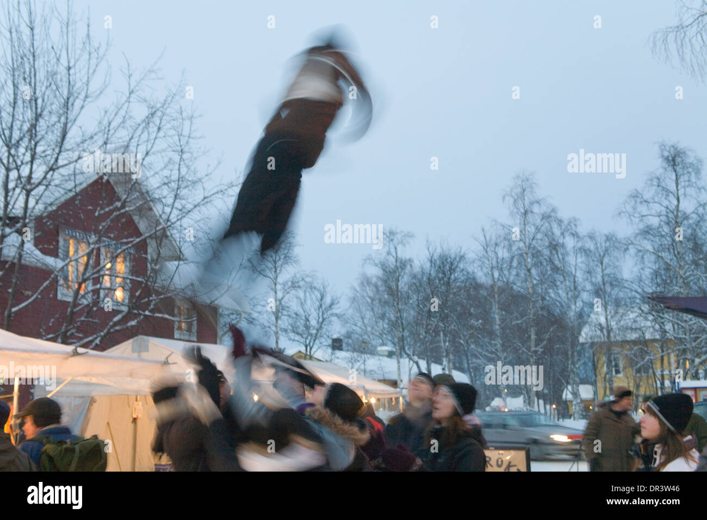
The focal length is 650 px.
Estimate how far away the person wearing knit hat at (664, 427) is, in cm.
287.7
